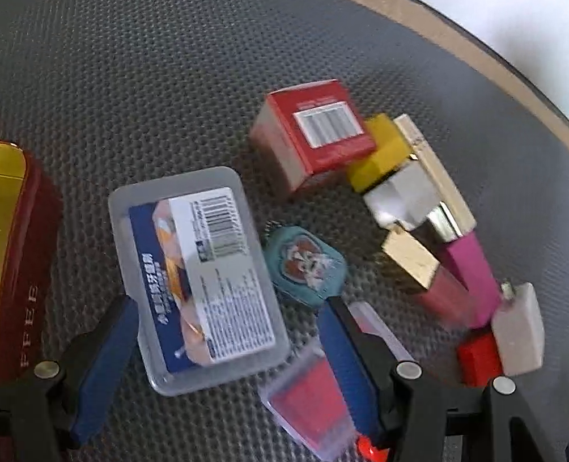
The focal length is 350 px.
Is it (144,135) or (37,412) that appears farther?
(144,135)

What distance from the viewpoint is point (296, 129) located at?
0.169 metres

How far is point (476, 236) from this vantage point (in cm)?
24.9

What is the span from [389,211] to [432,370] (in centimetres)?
11.3

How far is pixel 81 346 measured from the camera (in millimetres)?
77

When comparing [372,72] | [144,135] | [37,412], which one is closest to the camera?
[37,412]

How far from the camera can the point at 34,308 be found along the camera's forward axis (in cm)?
13.0

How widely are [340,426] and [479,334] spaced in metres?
0.133

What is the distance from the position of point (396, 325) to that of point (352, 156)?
10.9 cm

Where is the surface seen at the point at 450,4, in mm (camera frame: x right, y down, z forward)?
(229, -281, 344)

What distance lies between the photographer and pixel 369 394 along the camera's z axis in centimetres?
7.7

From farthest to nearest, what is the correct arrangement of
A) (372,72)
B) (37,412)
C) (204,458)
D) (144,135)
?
(372,72) → (144,135) → (204,458) → (37,412)

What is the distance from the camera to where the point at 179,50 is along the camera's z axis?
210mm

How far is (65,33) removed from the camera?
185mm

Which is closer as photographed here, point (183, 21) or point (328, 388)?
point (328, 388)

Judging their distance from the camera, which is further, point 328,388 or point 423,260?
point 423,260

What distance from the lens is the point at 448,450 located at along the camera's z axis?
7.96 inches

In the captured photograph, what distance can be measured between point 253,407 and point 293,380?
26 mm

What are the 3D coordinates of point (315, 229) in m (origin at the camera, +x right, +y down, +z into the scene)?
(0.019, -0.001, 0.206)

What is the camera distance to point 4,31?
0.550 ft

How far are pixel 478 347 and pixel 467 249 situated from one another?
7.1 centimetres

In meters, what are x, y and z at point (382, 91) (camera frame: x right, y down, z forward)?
(0.081, -0.108, 0.255)
